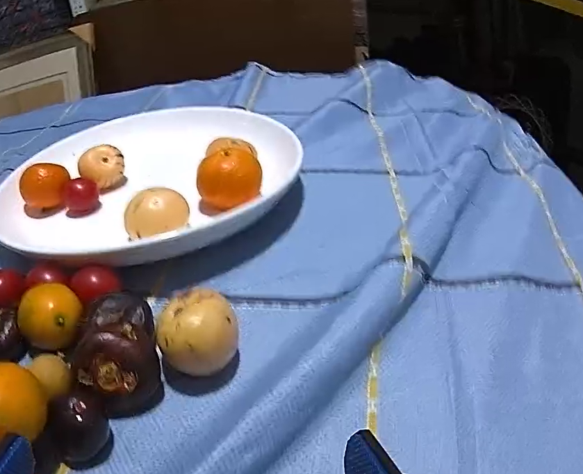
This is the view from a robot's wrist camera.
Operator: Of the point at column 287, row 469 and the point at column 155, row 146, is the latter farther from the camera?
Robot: yes
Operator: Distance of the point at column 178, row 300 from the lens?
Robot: It's about 18.9 centimeters away.
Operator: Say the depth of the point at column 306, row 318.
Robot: That's 22.8 centimeters.
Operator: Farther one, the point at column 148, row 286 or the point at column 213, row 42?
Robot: The point at column 213, row 42 is more distant.
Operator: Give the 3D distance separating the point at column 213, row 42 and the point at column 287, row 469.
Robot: Looks like 131.1 centimeters.
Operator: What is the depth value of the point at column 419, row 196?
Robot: About 33.4 centimeters from the camera.
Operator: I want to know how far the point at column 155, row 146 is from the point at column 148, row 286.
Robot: approx 20.6 centimeters
